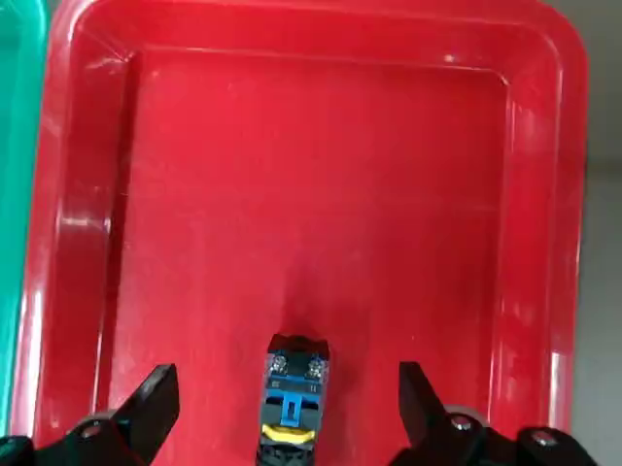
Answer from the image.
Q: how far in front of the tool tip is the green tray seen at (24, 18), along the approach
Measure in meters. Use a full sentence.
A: Along the tool axis, the green tray seen at (24, 18) sits beyond the tool tip by 0.048 m.
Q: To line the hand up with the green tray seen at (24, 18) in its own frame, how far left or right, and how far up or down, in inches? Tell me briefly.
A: You'd move 5.3 in left and 6.2 in up.
